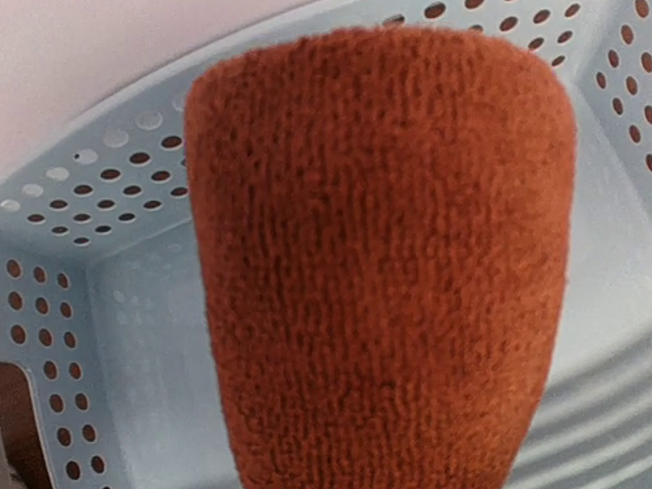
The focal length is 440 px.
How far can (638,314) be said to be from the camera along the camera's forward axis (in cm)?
14.8

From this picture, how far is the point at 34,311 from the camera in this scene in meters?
0.186

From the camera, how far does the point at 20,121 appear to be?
223mm

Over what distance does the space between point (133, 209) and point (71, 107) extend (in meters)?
0.107

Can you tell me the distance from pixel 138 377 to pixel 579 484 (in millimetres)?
200

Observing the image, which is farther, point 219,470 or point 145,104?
point 219,470

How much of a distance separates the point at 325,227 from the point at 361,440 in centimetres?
2.7

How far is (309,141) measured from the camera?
0.048 meters

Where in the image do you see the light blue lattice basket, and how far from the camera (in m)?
(54, 282), 0.198 m

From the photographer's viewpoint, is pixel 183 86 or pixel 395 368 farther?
pixel 183 86

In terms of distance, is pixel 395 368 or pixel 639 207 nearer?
pixel 395 368

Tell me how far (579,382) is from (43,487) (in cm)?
28.1

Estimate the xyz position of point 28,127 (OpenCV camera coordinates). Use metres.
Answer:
(-0.190, -0.074, 0.229)

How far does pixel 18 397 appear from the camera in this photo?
21.3 centimetres

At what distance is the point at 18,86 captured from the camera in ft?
0.659

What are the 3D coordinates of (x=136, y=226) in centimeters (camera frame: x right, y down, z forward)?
(-9.1, -0.9, 19.8)

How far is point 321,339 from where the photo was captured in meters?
0.051

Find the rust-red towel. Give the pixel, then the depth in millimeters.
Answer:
(380, 282), 50 millimeters

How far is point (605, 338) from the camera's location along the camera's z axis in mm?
149
